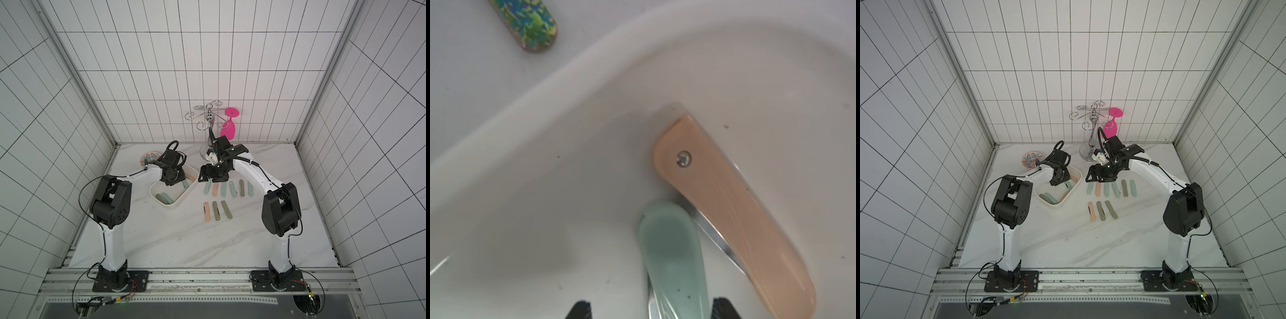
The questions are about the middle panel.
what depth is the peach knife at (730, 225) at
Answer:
11.9 centimeters
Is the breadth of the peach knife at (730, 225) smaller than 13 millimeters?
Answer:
no
